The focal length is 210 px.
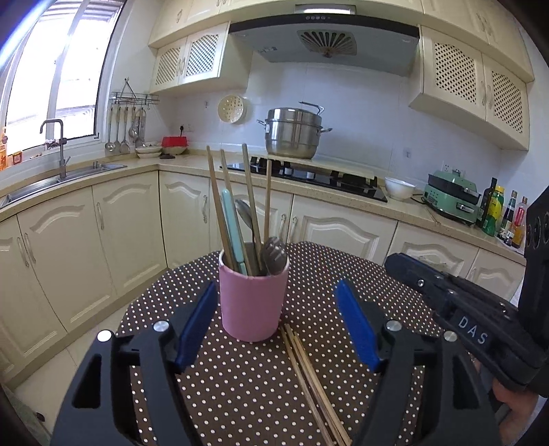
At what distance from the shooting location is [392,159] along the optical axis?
1.136 meters

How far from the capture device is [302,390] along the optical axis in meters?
0.186

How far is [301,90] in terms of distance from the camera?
118.9cm

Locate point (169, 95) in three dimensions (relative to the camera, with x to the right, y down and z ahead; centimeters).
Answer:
(-92.4, -115.3, 138.0)

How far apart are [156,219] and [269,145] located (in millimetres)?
816

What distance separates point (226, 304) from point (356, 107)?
4.393ft

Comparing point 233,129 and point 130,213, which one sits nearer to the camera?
point 130,213

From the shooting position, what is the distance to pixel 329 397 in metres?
0.179

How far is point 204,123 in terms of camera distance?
1.561m

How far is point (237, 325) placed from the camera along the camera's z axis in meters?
0.239

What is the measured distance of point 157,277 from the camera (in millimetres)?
1288

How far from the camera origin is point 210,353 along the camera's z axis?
0.220m

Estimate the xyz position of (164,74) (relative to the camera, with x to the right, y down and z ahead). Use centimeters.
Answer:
(-87.1, -119.6, 113.5)

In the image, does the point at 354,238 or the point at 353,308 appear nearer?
the point at 353,308

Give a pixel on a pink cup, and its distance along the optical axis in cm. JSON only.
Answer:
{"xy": [252, 305], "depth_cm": 22.1}

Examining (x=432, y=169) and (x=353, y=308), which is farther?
(x=432, y=169)

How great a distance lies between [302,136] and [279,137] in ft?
0.376

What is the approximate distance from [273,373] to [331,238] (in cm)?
67.6

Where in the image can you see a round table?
(343, 274)
